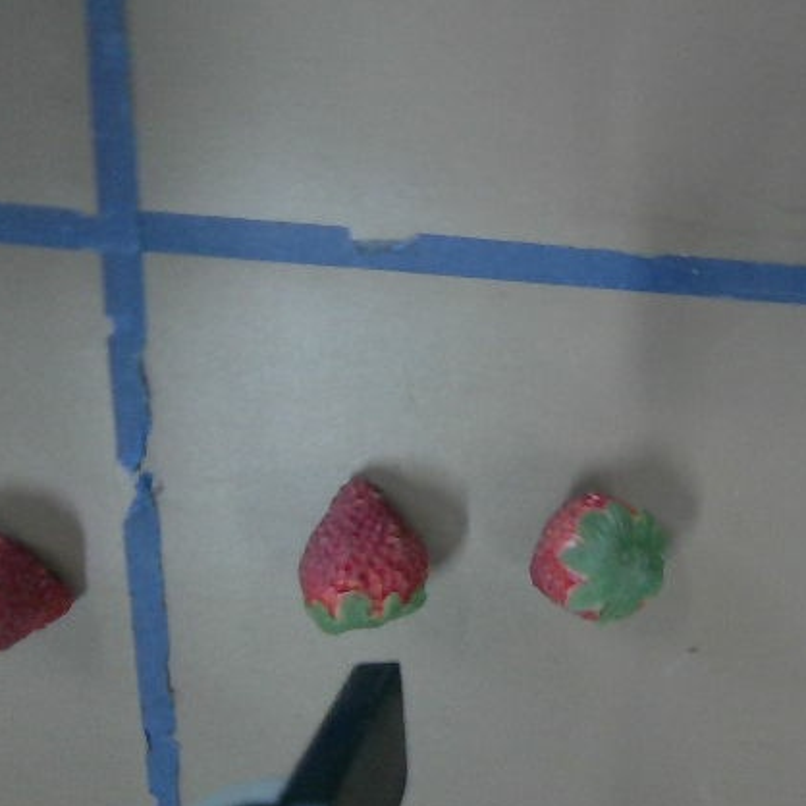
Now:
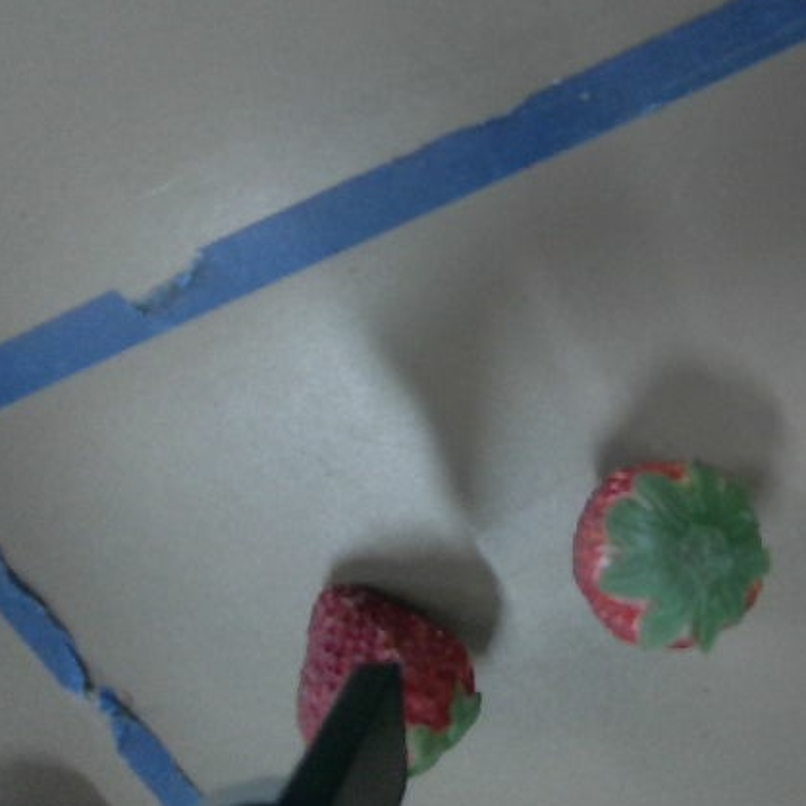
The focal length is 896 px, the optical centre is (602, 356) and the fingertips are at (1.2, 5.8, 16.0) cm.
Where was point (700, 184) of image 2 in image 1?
[729, 352]
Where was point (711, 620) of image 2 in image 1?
[615, 608]
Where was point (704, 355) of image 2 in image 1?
[674, 448]
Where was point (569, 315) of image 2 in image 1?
[613, 387]
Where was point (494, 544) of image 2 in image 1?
[479, 504]
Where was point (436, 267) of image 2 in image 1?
[554, 319]
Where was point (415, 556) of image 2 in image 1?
[424, 485]
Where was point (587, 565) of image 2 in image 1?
[554, 541]
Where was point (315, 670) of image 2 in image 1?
[337, 528]
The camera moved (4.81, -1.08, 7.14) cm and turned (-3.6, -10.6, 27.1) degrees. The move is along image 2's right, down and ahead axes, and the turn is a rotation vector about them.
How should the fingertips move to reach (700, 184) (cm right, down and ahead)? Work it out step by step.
Match in image 1: (729, 352)
Lens distortion: small
With the camera's turn undone = (729, 352) rotated by (3.6, 10.6, -27.1) degrees = (869, 196)
Disparity in x = 869 - 700 = 169 px
Pixels from centre = 869 - 602 = 267 px
Depth = (focal length * move right - pixels from centre * move ahead) / disparity = (896 * 4.81 - 267 * 7.14) / 169 = (4309.76 - 1906.38) / 169 = 2403.38 / 169 = 14.2 cm
Right of the camera = (x - centre x) * depth / focal length = (700 - 602) * 14.2 / 896 = 1.6 cm
Down from the camera = (y - centre y) * depth / focal length = (184 - 356) * 14.2 / 896 = -2.7 cm
Offset = (right, down, depth) - fingertips = (1.6, -2.7, 14.2) - (1.2, 5.8, 16.0) = (0.4, -8.5, -1.8) cm
Between the fingers? no
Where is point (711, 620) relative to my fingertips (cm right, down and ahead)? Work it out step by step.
Match in image 1: (615, 608)
Lens distortion: small
With the camera's turn undone = (615, 608) rotated by (3.6, 10.6, -27.1) degrees = (879, 484)
Disparity in x = 879 - 711 = 168 px
Pixels from centre = 879 - 602 = 277 px
Depth = (focal length * move right - pixels from centre * move ahead) / disparity = (896 * 4.81 - 277 * 7.14) / 168 = (4309.76 - 1977.78) / 168 = 2331.98 / 168 = 13.9 cm
Right of the camera = (x - centre x) * depth / focal length = (711 - 602) * 13.9 / 896 = 1.7 cm
Down from the camera = (y - centre y) * depth / focal length = (620 - 356) * 13.9 / 896 = 4.1 cm
Offset = (right, down, depth) - fingertips = (1.7, 4.1, 13.9) - (1.2, 5.8, 16.0) = (0.5, -1.7, -2.1) cm
Between the fingers? no
